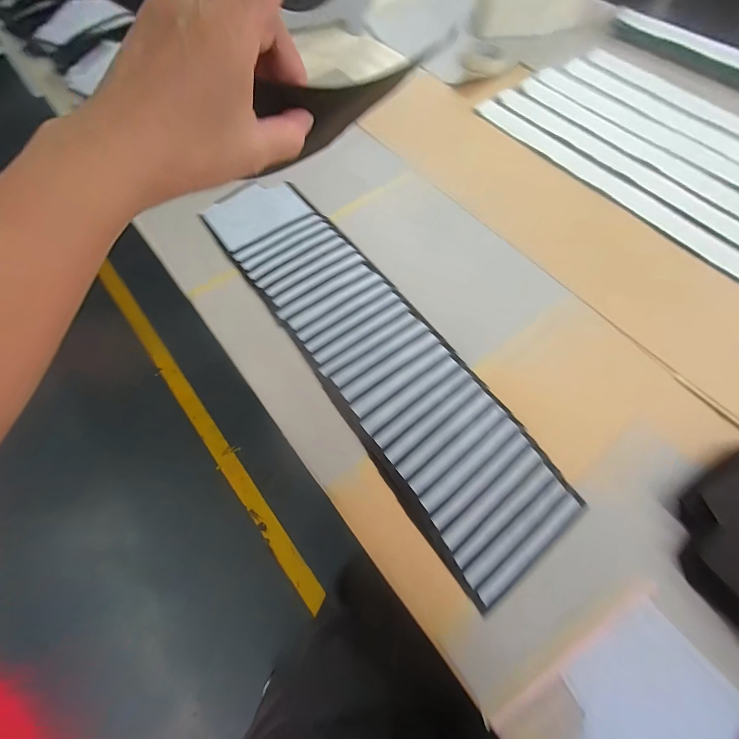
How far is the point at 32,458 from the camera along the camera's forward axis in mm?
868

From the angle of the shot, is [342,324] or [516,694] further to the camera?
[342,324]

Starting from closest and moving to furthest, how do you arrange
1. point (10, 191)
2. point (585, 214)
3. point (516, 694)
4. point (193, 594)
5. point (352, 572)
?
point (10, 191) < point (516, 694) < point (352, 572) < point (585, 214) < point (193, 594)

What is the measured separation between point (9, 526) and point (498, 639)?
3.671 feet

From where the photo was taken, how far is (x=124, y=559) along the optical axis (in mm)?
950

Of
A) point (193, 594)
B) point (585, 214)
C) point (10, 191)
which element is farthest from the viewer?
point (193, 594)

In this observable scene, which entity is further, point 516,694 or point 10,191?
point 516,694

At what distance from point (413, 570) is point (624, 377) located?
41.8 cm

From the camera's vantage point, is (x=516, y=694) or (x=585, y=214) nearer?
(x=516, y=694)

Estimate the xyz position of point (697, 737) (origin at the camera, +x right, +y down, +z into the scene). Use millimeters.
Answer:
(297, 333, 304)

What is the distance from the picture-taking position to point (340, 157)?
72.4 cm

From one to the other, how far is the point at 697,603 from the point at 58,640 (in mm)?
1298

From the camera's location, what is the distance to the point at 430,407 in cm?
42.9

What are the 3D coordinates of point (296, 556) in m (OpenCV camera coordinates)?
(-0.219, 0.562, 1.008)

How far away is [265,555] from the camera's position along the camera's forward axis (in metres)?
1.02

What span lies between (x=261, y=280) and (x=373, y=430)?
0.29m

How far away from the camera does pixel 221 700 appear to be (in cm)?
86.2

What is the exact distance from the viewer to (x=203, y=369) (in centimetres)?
121.1

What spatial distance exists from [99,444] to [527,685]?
45.24 inches

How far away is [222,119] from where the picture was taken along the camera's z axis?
166 millimetres

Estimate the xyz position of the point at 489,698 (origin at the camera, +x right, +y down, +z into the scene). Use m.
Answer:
(0.112, 0.306, 0.312)

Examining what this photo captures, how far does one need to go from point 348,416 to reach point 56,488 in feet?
3.20

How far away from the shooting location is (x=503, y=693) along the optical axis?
314 millimetres
